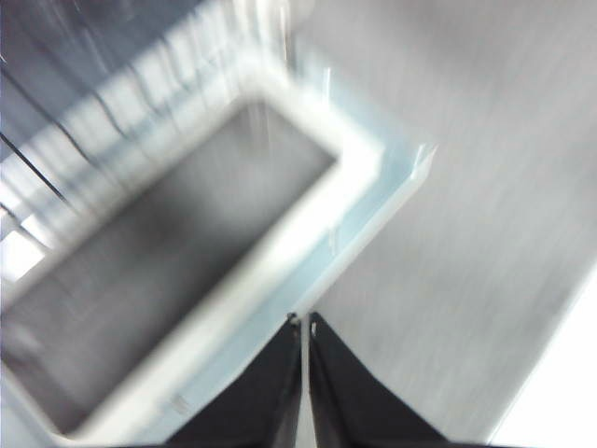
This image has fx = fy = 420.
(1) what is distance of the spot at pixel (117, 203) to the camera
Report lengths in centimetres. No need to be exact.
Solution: about 30 centimetres
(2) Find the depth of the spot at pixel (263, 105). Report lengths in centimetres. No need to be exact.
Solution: about 33 centimetres
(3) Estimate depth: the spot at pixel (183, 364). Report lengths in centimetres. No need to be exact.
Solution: about 23 centimetres
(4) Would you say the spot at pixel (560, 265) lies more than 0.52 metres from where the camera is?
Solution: no
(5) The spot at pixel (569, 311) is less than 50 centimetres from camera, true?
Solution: yes
